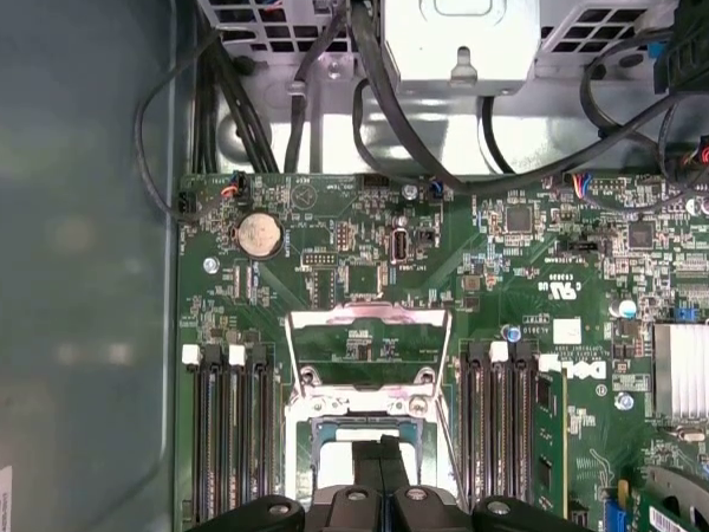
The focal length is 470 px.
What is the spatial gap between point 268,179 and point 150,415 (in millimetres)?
119

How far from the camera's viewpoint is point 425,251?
0.731ft

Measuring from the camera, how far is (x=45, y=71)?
13.2cm

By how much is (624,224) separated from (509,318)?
0.071 metres

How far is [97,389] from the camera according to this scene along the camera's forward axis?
0.158 metres

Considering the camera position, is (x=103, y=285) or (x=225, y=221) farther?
(x=225, y=221)

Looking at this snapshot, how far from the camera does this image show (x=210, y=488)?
216 millimetres

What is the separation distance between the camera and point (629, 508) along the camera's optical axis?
0.204 meters

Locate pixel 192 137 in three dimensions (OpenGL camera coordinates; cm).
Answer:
(-8.4, 6.6, -24.1)

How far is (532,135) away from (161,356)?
21.0 cm

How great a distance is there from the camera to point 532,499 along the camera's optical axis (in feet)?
0.696

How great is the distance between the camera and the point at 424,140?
23.8cm

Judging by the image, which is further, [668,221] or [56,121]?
[668,221]

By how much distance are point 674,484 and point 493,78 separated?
16.9 cm

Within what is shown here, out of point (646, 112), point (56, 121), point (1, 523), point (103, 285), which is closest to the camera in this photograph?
point (1, 523)

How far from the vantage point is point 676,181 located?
219 mm

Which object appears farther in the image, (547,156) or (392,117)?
(547,156)

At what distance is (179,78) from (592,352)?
23.6 cm

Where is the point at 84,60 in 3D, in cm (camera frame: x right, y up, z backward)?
(-8.8, 6.7, -15.0)

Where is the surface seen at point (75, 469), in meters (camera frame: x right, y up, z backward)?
(-0.088, -0.064, -0.145)

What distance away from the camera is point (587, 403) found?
219mm

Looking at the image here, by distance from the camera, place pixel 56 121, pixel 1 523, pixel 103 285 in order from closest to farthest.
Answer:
pixel 1 523
pixel 56 121
pixel 103 285

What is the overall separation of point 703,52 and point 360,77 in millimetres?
143
